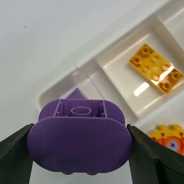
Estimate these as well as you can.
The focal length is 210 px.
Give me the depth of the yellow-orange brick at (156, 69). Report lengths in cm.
25.5 cm

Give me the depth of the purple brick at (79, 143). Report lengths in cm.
12.3 cm

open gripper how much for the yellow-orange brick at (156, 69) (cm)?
3.3 cm

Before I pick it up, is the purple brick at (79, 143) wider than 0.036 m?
yep

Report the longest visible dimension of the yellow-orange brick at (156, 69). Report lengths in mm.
62 mm

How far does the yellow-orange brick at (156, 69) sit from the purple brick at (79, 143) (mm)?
171 mm

